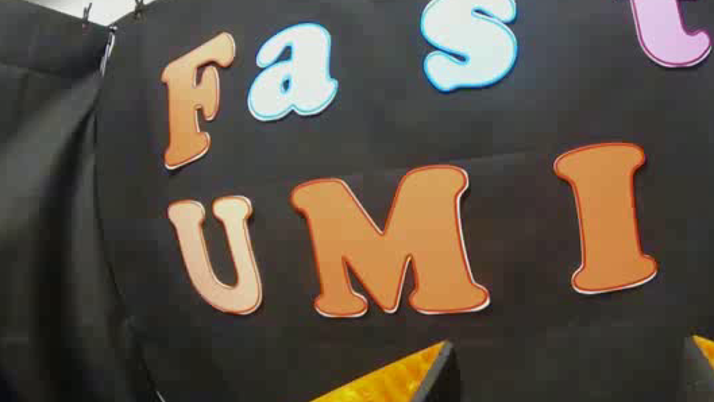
Query: Between point x=286, y=256 and the black cloth wall near x=504, y=358, what's the distance (millimetres)? Leave out the unit.
Result: 483
Query: How far apart, point to point, are point x=440, y=2 and point x=512, y=329 (millimetres)? Leave out the unit.
Result: 744
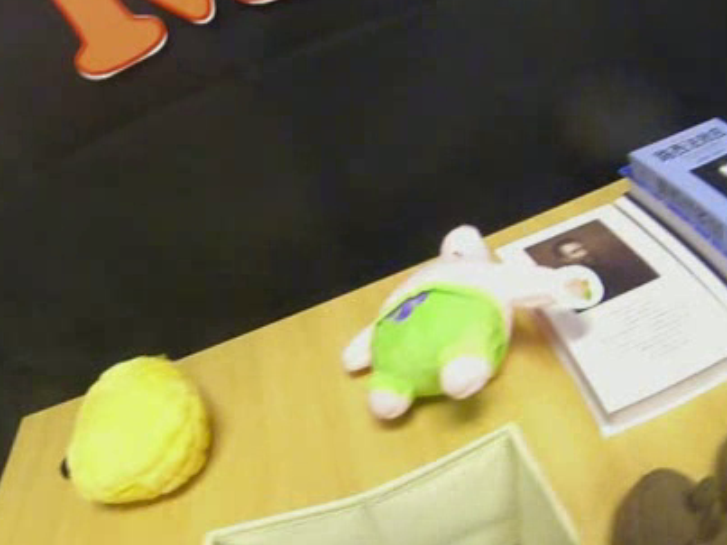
Query: Between point x=343, y=424 and point x=334, y=415, what's the distance (millimetres)? Leave out the unit.
Result: 18
Query: How far apart, point to point, are point x=439, y=157 and point x=556, y=222 (millimetres)? Leave out the unit.
Result: 176
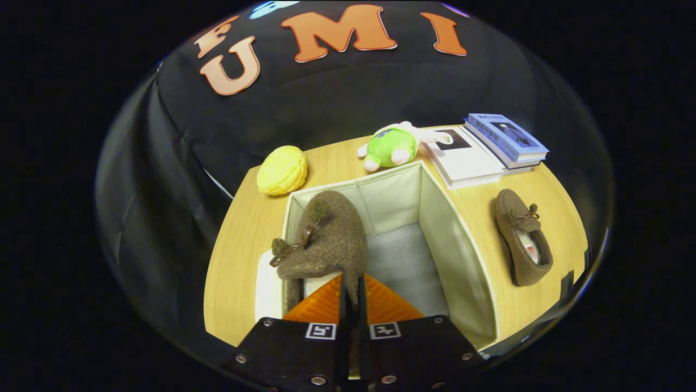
Query: Between point x=231, y=263 and the table near x=238, y=234, what's the distance (millimetres)? Leave out the unit.
Result: 103
Query: How far apart, point to point, are point x=334, y=112 and point x=493, y=225 (millimetres)? Leave out the unit.
Result: 658
